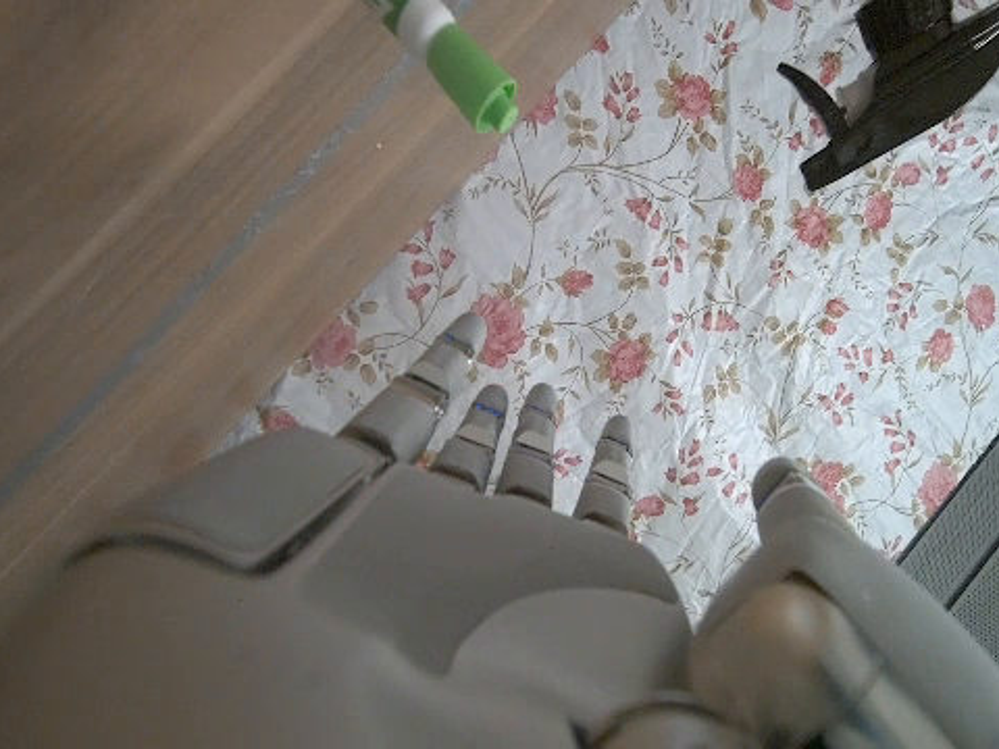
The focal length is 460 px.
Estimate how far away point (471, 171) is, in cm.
55.2
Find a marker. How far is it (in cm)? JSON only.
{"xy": [446, 48], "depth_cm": 13.7}
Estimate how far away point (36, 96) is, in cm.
15.5
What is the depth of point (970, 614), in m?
1.211
